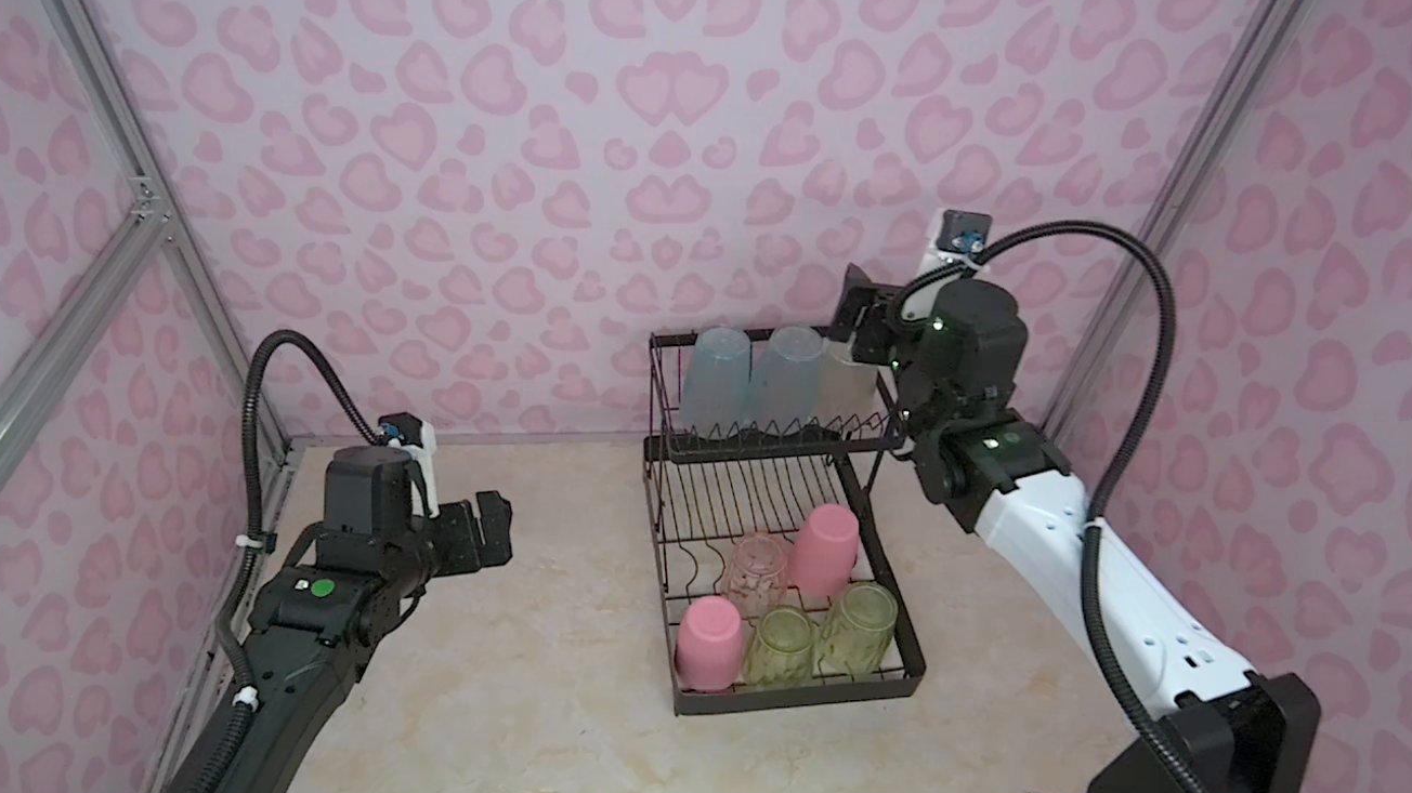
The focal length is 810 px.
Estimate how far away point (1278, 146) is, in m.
0.838
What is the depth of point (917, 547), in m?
1.099
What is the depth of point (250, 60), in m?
0.855
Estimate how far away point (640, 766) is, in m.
0.909
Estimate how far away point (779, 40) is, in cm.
85.4
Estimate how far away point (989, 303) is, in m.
0.580
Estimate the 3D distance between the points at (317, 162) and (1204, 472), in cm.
110.3
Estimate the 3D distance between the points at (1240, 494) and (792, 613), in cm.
51.9
